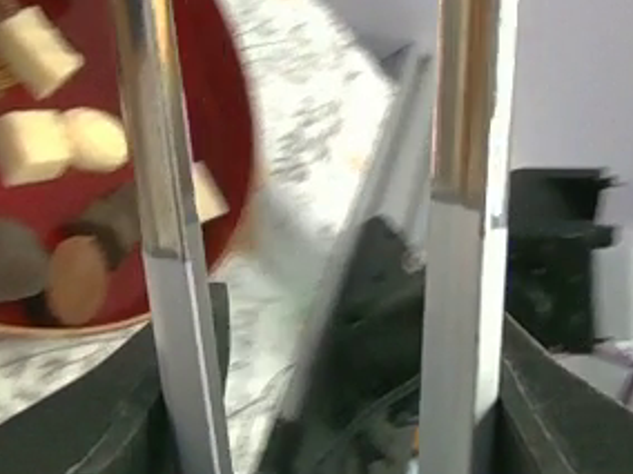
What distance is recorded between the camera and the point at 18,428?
9.3cm

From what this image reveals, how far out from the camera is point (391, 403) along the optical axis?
48.5 cm

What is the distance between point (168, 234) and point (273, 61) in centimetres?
49.5

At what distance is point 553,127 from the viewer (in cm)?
75.6

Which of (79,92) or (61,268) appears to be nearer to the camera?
(61,268)

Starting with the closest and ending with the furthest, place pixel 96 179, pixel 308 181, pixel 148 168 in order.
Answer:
pixel 148 168 < pixel 96 179 < pixel 308 181

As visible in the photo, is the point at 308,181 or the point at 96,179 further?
the point at 308,181

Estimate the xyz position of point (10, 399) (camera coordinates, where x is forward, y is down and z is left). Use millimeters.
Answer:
(352, 58, 110)

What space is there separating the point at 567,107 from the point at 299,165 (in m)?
0.285

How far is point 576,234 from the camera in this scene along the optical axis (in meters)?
0.406

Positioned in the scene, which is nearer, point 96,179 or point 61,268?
point 61,268

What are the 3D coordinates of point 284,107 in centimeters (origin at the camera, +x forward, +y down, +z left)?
(56.5, -7.7, 1.9)

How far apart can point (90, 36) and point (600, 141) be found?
44.5 cm

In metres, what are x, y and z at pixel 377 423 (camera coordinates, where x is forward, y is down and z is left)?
(0.486, 0.093, -0.031)

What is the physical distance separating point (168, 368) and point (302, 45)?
534 mm

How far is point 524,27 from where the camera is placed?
0.710 meters

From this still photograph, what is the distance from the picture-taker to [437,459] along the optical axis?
0.100 metres

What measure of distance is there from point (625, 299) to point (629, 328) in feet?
0.047

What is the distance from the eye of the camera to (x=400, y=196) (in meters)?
0.616

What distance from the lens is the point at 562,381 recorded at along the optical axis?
0.101 metres

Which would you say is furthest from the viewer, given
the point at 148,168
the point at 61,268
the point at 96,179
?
the point at 96,179

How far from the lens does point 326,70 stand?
2.056 ft

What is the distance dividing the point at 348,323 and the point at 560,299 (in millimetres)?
127
